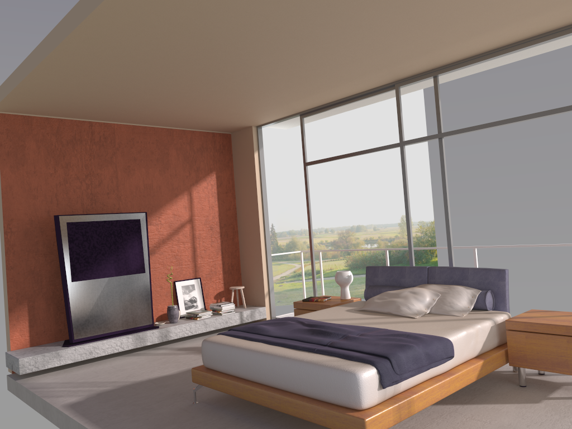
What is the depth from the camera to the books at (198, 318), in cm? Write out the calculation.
Edge pixels: (185, 318), (210, 316)
True size across the view ≈ 36.8 cm
Size in pixels = √((210 - 185)² + (318 - 316)²) = 25 px
Focal length ≈ 500 px
Distance from the camera = focal length × true size / size in pixels = 500 × 36.8 / 25 = 736.0 cm
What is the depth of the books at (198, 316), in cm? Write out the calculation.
Edge pixels: (185, 317), (211, 316)
True size across the view ≈ 37.5 cm
Size in pixels = √((211 - 185)² + (317 - 316)²) = 26 px
Distance from the camera = focal length × true size / size in pixels = 500 × 37.5 / 26 = 721.2 cm
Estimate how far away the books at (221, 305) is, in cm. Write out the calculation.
Edge pixels: (209, 306), (234, 305)
True size across the view ≈ 38.0 cm
Size in pixels = √((234 - 209)² + (306 - 305)²) = 25 px
Distance from the camera = focal length × true size / size in pixels = 500 × 38.0 / 25 = 760.0 cm
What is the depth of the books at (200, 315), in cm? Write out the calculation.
Edge pixels: (186, 315), (211, 315)
True size across the view ≈ 37.5 cm
Size in pixels = 211 - 186 = 25 px
Distance from the camera = focal length × true size / size in pixels = 500 × 37.5 / 25 = 750.0 cm
